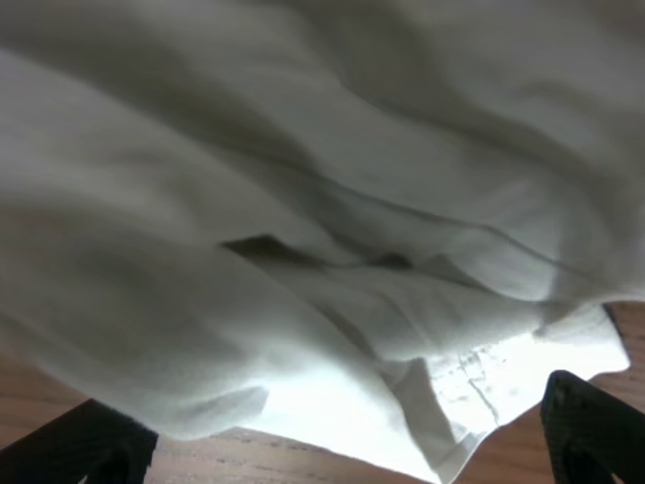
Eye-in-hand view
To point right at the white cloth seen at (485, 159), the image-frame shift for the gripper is up.
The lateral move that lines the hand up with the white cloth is 30 millimetres to the right.
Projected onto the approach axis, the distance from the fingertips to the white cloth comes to 14 millimetres.
